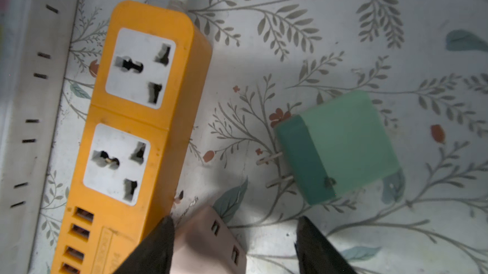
**Question:** A person faces the camera. To push the white power strip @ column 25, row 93 toward the teal plug, which way should they slide it, their left or right?
**Answer:** Left

**Question:** If someone at the camera is told to take the rightmost of the two, which do they pick, the teal plug or the white power strip?
**Answer:** The teal plug

